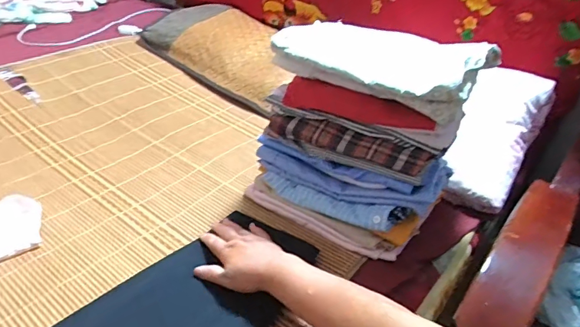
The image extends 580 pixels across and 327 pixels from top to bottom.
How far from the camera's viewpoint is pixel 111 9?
1.43 m

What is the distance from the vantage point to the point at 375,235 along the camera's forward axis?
64.7 centimetres

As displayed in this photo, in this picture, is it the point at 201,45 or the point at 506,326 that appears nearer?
the point at 506,326

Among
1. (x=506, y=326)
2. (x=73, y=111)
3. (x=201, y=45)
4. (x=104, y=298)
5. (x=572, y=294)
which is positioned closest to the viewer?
(x=506, y=326)

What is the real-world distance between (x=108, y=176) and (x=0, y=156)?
0.20 metres

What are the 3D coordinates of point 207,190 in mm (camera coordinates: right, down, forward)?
(-148, 48, 775)

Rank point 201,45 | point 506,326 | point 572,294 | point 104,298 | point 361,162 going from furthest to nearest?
point 201,45 → point 572,294 → point 361,162 → point 104,298 → point 506,326

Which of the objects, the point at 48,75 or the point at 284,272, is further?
the point at 48,75

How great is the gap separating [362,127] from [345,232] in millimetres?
160

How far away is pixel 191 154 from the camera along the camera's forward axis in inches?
33.87

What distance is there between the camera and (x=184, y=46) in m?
1.18

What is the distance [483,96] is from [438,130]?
0.35 metres

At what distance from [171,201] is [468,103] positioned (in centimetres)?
64.0

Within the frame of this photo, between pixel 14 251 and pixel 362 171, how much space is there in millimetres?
510

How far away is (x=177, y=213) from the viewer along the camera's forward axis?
722 mm

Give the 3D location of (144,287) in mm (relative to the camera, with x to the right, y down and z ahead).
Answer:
(-199, 169, 591)

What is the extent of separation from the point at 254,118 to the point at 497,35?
593 millimetres

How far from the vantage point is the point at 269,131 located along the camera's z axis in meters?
0.69

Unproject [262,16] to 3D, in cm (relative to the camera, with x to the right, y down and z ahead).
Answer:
(-8.4, -44.8, 131.9)

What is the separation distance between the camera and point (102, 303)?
1.845 ft

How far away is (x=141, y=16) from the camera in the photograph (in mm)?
1385

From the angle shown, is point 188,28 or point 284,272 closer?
point 284,272

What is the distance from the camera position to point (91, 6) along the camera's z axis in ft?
4.66
